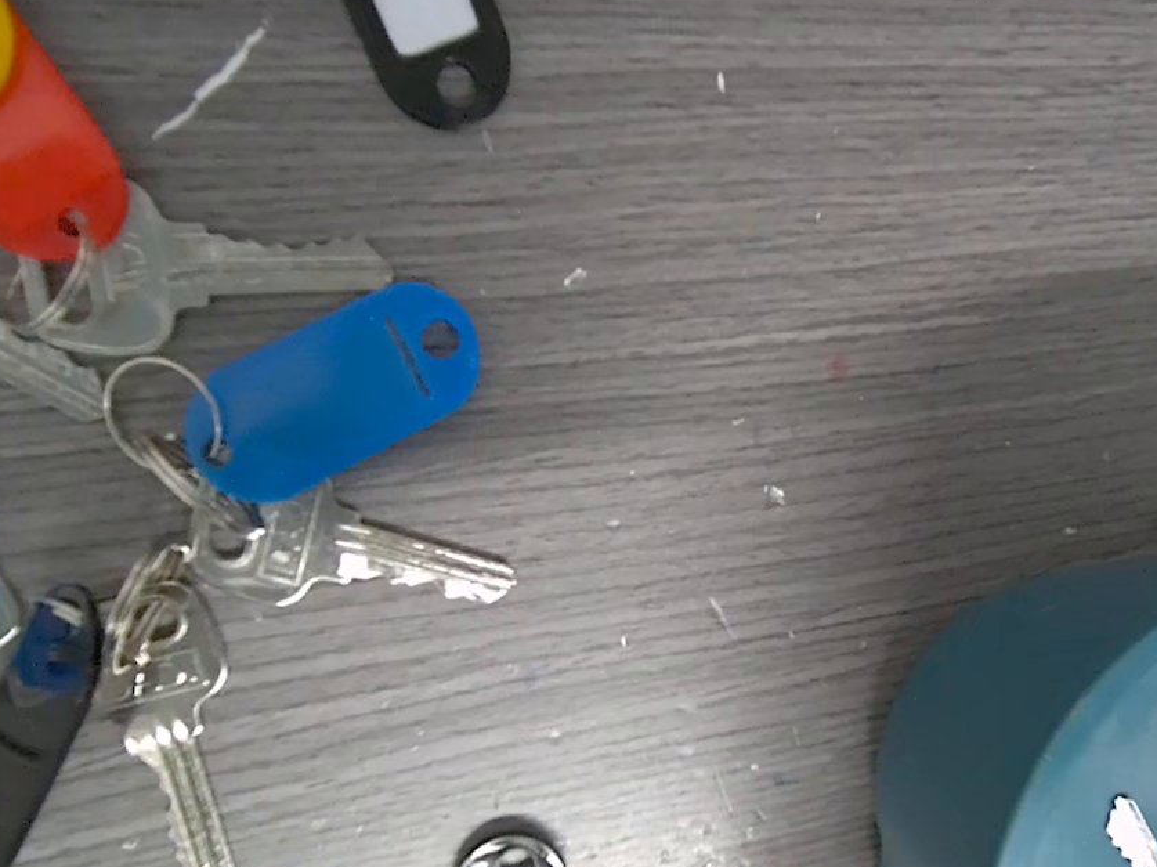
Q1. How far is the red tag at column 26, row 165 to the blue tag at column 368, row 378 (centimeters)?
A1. 5

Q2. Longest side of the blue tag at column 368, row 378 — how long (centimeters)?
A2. 5

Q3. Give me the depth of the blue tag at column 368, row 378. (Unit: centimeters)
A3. 16

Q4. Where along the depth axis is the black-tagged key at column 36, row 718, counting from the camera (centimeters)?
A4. 14

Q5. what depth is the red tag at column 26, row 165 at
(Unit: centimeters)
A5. 14

